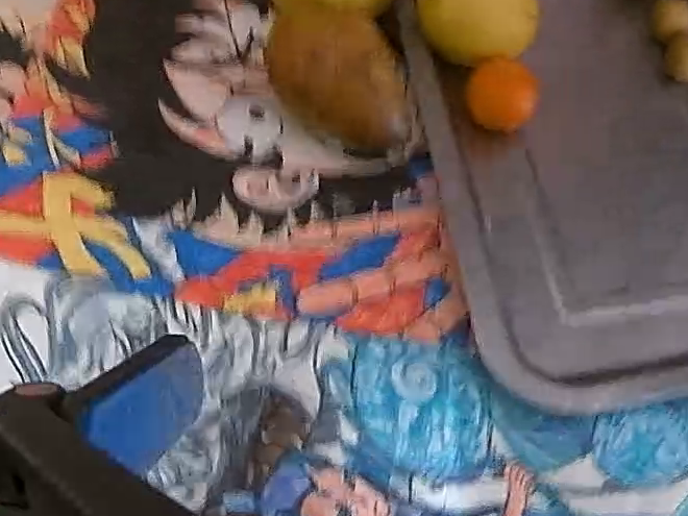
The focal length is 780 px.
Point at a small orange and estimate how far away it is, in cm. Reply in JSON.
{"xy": [502, 93], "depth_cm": 35.8}
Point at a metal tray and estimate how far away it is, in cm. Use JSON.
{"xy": [647, 220], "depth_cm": 36.5}
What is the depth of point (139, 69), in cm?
32.9
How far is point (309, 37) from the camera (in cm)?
31.1
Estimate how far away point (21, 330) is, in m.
0.24
